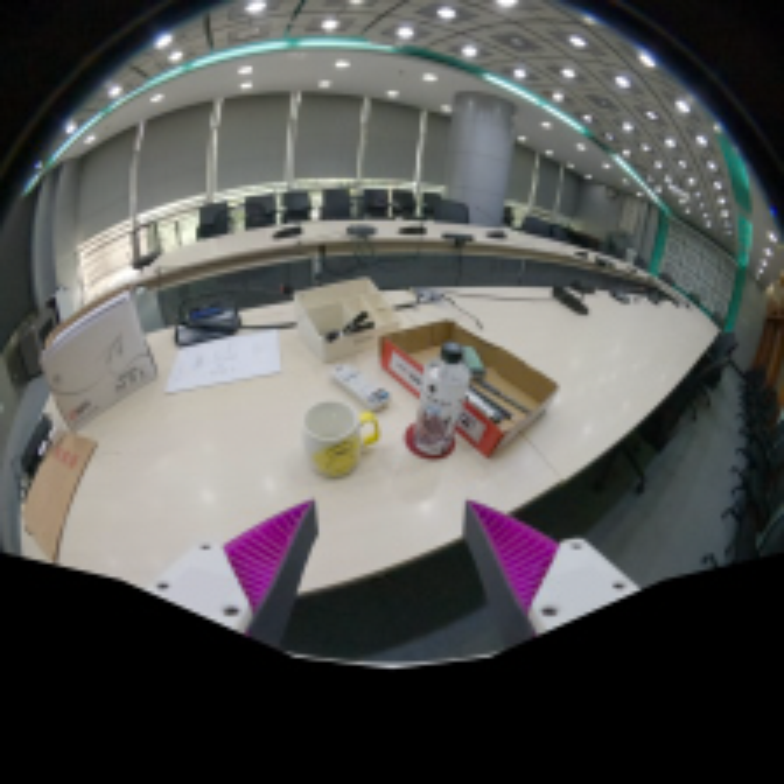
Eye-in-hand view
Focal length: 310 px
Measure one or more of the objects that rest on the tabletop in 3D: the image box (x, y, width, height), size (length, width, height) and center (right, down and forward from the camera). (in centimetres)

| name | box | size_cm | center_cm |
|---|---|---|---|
| white and yellow mug | [304, 402, 78, 78] | [10.5, 9.0, 8.6] | [-7.6, 7.5, 45.7] |

